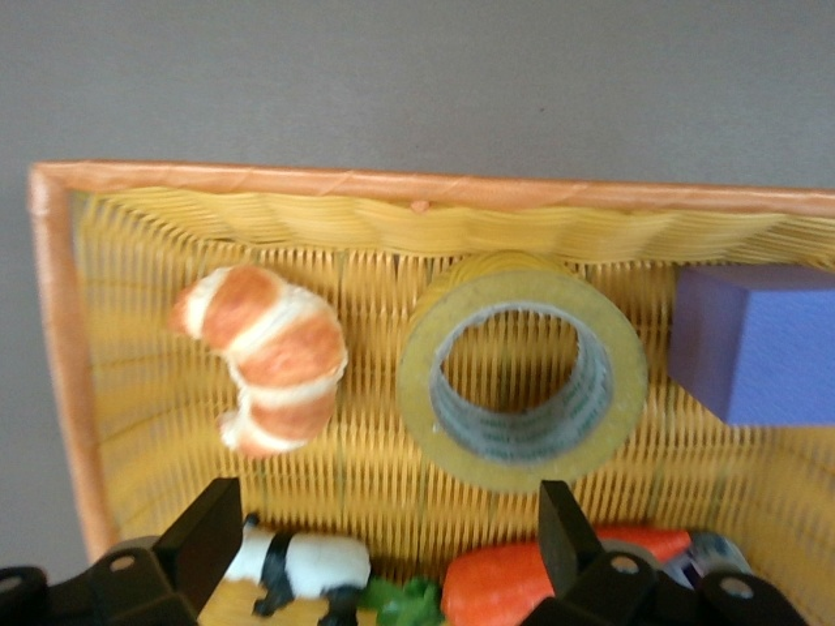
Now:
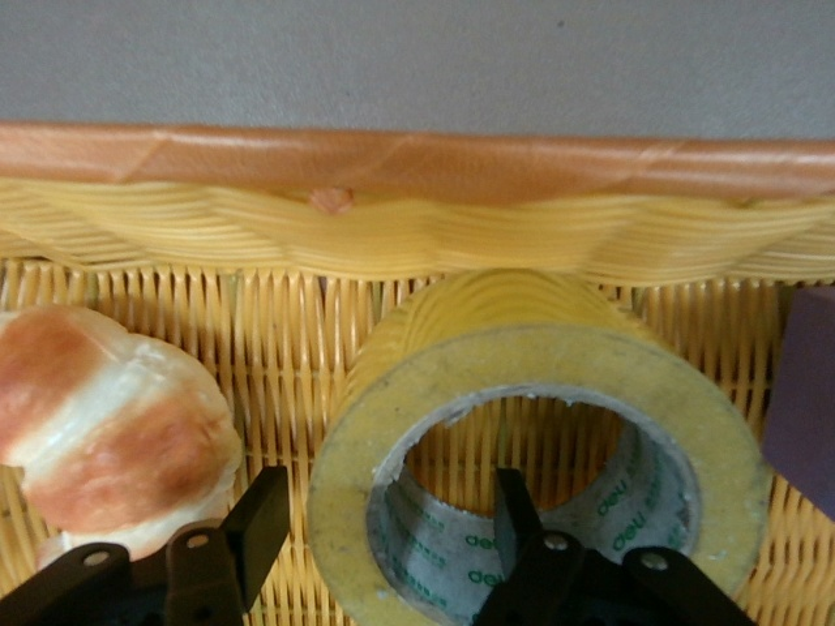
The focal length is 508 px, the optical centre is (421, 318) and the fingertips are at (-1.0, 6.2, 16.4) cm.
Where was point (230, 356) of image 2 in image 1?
[337, 303]
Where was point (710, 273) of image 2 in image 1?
[630, 256]
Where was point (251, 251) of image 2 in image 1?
[358, 237]
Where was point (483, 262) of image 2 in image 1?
[494, 246]
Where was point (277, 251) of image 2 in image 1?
[373, 237]
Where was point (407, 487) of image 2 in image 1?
[446, 386]
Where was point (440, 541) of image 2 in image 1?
[465, 418]
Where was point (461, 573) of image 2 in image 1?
[478, 433]
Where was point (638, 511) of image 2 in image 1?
[585, 394]
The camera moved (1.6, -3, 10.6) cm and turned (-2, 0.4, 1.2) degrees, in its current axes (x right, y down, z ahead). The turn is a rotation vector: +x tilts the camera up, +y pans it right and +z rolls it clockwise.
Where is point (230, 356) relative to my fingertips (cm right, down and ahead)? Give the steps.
Same point in image 1: (337, 303)
Lens distortion: small
Corrected for the turn = (337, 303) rotated by (2, -0.4, -1.2) degrees = (333, 287)
Parallax in x = 333 - 230 = 103 px
Pixels from centre = 333 - 421 = -88 px
Depth = (focal length * move right - pixels from centre * move ahead) / parallax = (508 * 1.6 - (-88) * 10.6) / 103 = (812.8 - (-932.8)) / 103 = 1745.6 / 103 = 16.9 cm
Right of the camera = (x - centre x) * depth / focal length = (230 - 421) * 16.9 / 508 = -6.4 cm
Down from the camera = (y - centre y) * depth / focal length = (356 - 318) * 16.9 / 508 = 1.3 cm
From the fingertips = (right, down, depth) - fingertips = (-6.4, 1.3, 16.9) - (-1.0, 6.2, 16.4) = (-5.4, -4.9, 0.5) cm
Between the fingers? no
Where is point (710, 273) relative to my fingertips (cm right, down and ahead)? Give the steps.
Same point in image 1: (630, 256)
Lens distortion: small
Corrected for the turn = (630, 256) rotated by (2, -0.4, -1.2) degrees = (625, 234)
Parallax in x = 625 - 710 = -85 px
Pixels from centre = 625 - 421 = 204 px
Depth = (focal length * move right - pixels from centre * move ahead) / parallax = (508 * 1.6 - 204 * 10.6) / (-85) = (812.8 - 2162.4) / (-85) = -1349.6 / (-85) = 15.9 cm
Right of the camera = (x - centre x) * depth / focal length = (710 - 421) * 15.9 / 508 = 9.0 cm
Down from the camera = (y - centre y) * depth / focal length = (273 - 318) * 15.9 / 508 = -1.4 cm
From the fingertips = (right, down, depth) - fingertips = (9.0, -1.4, 15.9) - (-1.0, 6.2, 16.4) = (10.0, -7.6, -0.5) cm
Between the fingers? no
